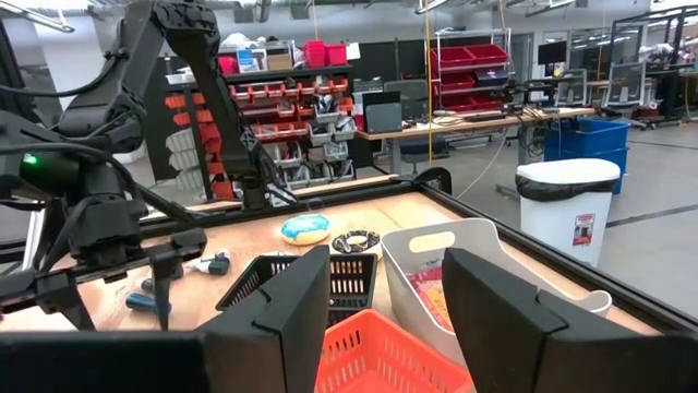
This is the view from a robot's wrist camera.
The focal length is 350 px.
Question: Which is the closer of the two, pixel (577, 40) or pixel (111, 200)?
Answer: pixel (111, 200)

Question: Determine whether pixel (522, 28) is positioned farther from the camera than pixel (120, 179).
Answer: yes

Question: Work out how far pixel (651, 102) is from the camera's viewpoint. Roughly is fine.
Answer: 443 centimetres

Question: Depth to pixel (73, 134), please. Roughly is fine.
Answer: 36 centimetres

